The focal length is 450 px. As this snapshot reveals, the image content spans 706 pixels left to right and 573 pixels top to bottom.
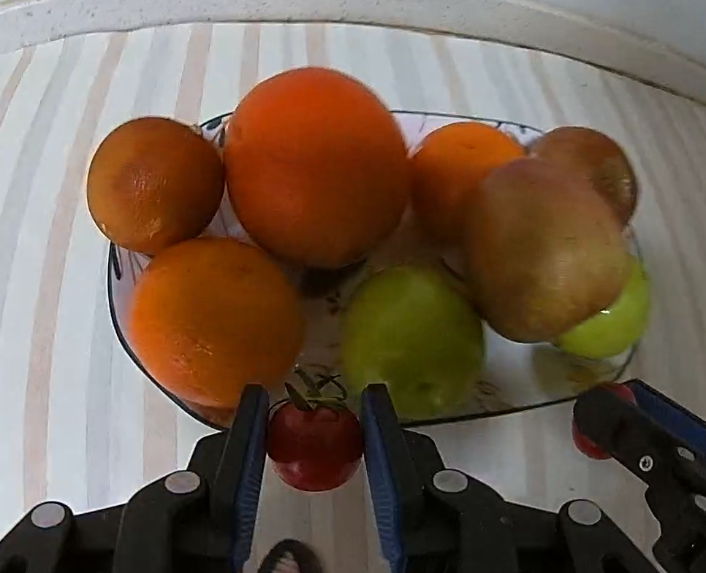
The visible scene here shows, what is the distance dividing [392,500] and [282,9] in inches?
12.56

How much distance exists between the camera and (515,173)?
0.15 metres

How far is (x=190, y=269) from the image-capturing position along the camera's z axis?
0.14 metres

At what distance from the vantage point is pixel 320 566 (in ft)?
0.56

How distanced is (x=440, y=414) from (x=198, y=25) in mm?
299

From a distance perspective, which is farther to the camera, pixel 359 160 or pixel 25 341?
pixel 25 341

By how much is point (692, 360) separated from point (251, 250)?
293mm

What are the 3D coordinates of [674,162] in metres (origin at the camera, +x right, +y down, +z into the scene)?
(0.292, -0.108, 0.315)

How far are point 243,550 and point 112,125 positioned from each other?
253mm

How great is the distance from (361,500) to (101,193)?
0.546ft

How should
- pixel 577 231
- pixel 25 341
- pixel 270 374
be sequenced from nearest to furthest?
pixel 577 231, pixel 270 374, pixel 25 341

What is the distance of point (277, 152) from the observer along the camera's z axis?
0.15 metres

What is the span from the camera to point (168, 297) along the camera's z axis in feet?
0.46

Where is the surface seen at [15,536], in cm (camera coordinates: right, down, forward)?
(-5.4, 4.2, 4.9)

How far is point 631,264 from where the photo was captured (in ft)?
0.60

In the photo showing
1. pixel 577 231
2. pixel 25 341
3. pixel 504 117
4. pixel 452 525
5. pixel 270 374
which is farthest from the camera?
pixel 504 117

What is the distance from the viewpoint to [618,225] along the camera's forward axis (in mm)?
139

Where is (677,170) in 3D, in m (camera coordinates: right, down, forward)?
(0.289, -0.099, 0.311)

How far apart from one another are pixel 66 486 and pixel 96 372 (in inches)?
2.27

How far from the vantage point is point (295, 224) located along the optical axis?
15.9 centimetres

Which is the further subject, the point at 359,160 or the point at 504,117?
the point at 504,117

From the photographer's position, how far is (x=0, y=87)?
0.753 feet

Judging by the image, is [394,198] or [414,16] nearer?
[394,198]
